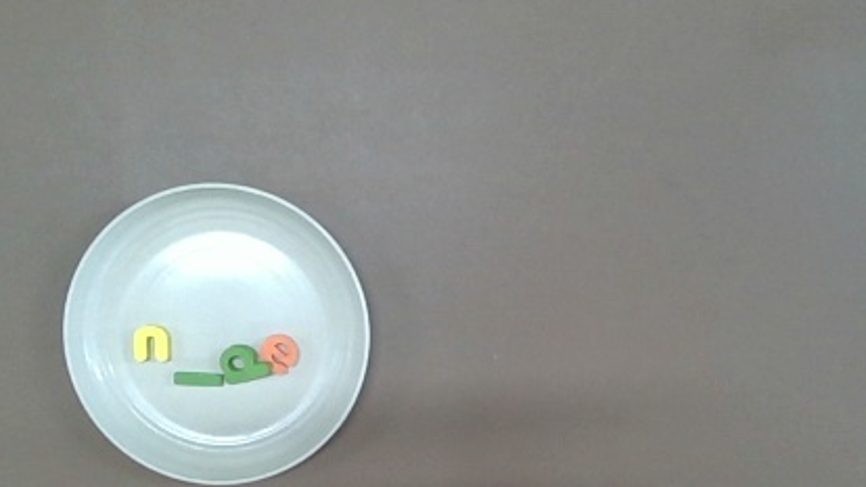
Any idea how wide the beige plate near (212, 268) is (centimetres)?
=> 19.8cm.
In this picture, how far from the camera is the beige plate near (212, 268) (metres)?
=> 0.544m.
